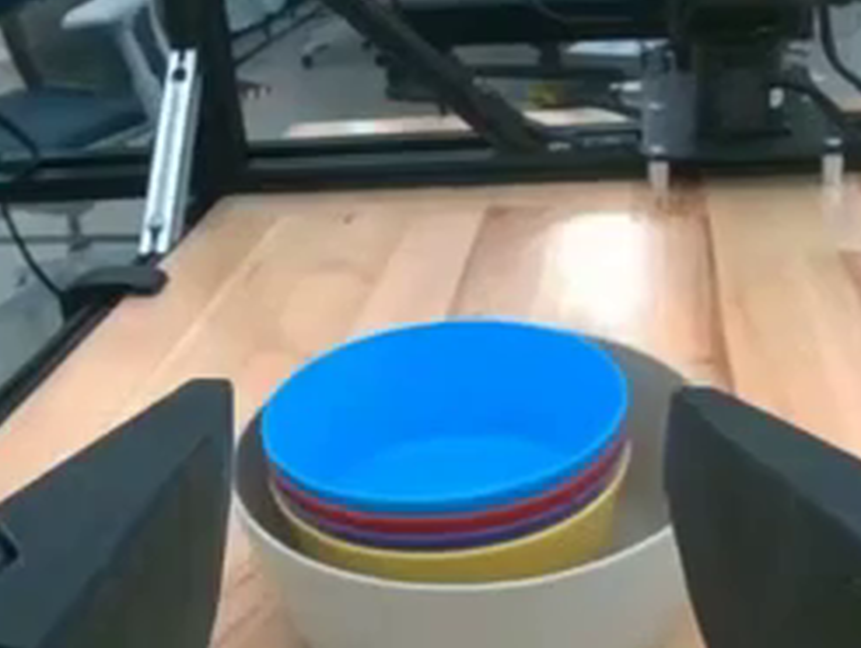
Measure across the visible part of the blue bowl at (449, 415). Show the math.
Actual size ~ 11.5 cm
Edges: (268, 439), (625, 395)
Size in the image = sqrt((625 - 268)**2 + (439 - 395)**2) = 360 px
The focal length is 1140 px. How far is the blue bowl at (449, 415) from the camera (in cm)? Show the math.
Distance from the camera = focal length * actual size / size in the image = 1140 * 11.5 / 360 = 36.4 cm
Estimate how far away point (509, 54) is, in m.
1.154
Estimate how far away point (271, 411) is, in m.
0.368
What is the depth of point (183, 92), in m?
0.768
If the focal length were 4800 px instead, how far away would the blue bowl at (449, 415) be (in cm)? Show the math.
Distance from the camera = focal length * actual size / size in the image = 4800 * 11.5 / 360 = 153.3 cm
